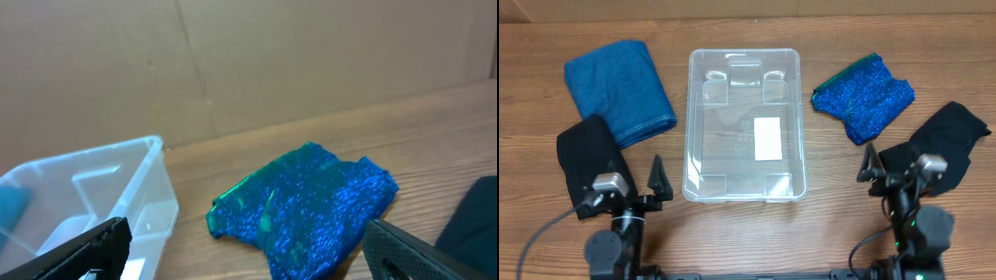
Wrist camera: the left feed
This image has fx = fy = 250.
### Test item: indicate whether the sparkly blue-green cloth located at (311, 203) is located left or right of the gripper.
right

### What's the remaining forward stroke to the container located at (94, 187), in inches?
11.5

### need to line the fingers up with the container located at (94, 187), which way, left or right?
left

### What distance along the pointing axis separates the jaws from the sparkly blue-green cloth located at (311, 203), in inches?
7.4

